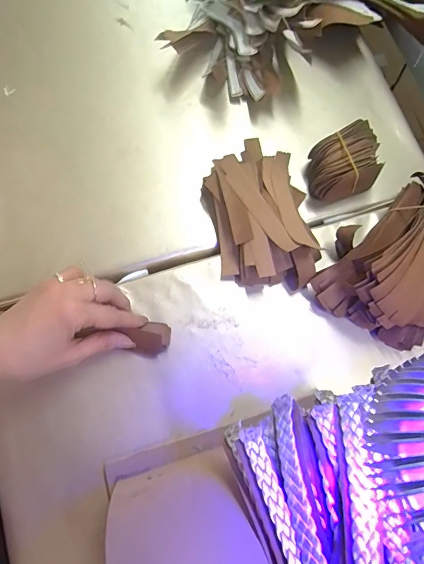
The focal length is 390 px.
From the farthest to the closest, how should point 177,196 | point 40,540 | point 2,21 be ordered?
1. point 2,21
2. point 177,196
3. point 40,540

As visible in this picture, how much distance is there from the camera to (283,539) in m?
0.23

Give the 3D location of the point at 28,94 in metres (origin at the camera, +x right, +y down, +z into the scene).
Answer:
(-0.216, -0.222, 0.457)

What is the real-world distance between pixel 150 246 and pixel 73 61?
0.851 ft

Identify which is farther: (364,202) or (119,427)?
(364,202)

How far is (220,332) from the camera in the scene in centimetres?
38.4

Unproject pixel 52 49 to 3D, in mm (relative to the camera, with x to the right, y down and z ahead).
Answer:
(-195, -285, 474)

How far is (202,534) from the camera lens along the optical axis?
23.6cm

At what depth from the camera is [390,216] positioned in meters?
0.39

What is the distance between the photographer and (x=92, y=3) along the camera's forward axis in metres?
0.49

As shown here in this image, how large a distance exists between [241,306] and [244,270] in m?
0.04

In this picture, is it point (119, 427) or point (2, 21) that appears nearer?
point (119, 427)

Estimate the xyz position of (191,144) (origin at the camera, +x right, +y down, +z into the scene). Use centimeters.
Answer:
(-2.3, -15.9, 44.9)

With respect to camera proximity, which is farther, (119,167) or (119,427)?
(119,167)

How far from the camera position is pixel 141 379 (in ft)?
1.22

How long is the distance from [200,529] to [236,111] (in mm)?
424

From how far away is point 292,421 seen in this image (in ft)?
0.84

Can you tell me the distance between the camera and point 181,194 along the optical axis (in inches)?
17.02

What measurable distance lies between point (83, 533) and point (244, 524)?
0.17 m

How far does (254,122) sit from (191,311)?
0.24 m

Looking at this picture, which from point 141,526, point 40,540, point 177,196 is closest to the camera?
point 141,526

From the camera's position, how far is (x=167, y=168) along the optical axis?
44.2 centimetres

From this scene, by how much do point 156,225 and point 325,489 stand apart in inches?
11.56
